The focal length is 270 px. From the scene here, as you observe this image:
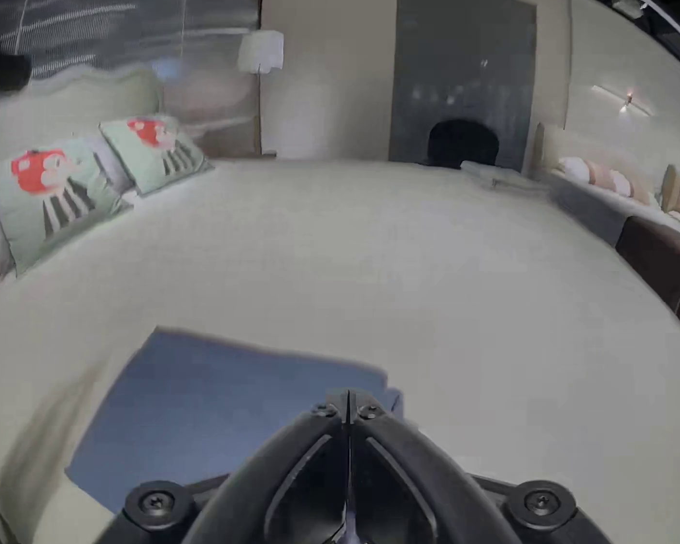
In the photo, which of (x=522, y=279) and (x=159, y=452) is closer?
(x=159, y=452)

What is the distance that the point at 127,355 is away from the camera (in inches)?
9.32

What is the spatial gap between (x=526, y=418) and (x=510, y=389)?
3.4cm

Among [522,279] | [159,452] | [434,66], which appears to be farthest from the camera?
[434,66]

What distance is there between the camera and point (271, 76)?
2.315 meters

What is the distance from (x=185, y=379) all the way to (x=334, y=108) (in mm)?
2788

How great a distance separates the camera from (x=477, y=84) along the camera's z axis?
6.654 feet

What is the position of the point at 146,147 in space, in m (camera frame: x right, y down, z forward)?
(-0.748, -0.472, 0.818)

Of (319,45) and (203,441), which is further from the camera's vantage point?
(319,45)

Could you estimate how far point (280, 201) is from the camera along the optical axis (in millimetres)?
655

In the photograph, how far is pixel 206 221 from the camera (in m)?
0.558

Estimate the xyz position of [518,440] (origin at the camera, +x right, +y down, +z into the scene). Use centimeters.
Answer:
(14.4, 13.9, 16.5)

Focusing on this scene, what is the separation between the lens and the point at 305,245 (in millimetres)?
451

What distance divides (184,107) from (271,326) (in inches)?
77.69

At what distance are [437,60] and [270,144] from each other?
1910 mm

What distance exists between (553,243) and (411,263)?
0.384 m

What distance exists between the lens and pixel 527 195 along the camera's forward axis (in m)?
0.824

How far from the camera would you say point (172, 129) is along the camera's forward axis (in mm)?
949

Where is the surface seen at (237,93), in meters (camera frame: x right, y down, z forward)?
(-0.953, -1.610, 2.051)

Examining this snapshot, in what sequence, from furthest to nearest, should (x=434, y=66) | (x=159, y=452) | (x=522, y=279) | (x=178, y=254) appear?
(x=434, y=66) → (x=178, y=254) → (x=522, y=279) → (x=159, y=452)

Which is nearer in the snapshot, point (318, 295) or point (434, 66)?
point (318, 295)

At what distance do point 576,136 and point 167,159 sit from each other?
3312mm

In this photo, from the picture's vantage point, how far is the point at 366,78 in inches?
87.05
